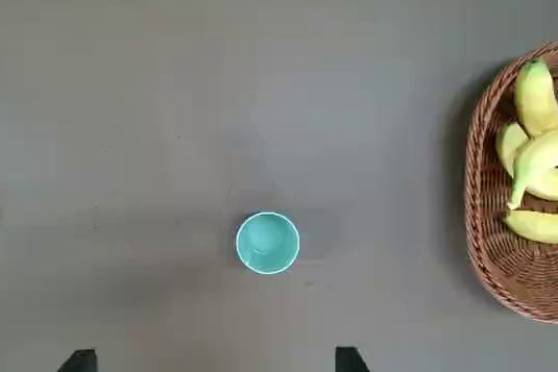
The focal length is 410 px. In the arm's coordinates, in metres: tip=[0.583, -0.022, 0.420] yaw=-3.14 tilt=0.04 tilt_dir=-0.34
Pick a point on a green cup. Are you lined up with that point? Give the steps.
Green cup: pixel (267, 238)
Where the gripper would land: (248, 219)
Offset right in the picture ≈ 0.025 m
Offset up in the picture ≈ -0.027 m
Picture right, in the arm's axes = (cos(yaw), sin(yaw)) = (cos(-3.14), sin(-3.14)) = (-1.000, -0.002)
Picture up, in the arm's axes = (-sin(yaw), cos(yaw)) = (0.002, -1.000)
Move = offset right × picture right + offset up × picture up = 0.025 × (-1.000, -0.002) + (-0.027) × (0.002, -1.000) = (-0.025, 0.027) m
New position = tip + move = (0.583, -0.022) + (-0.025, 0.027) = (0.558, 0.005) m
Length of the move = √((-0.025)² + 0.027²) = 0.037 m
Lined up (within 0.02 m)? 0.037 ≥ 0.02, so no
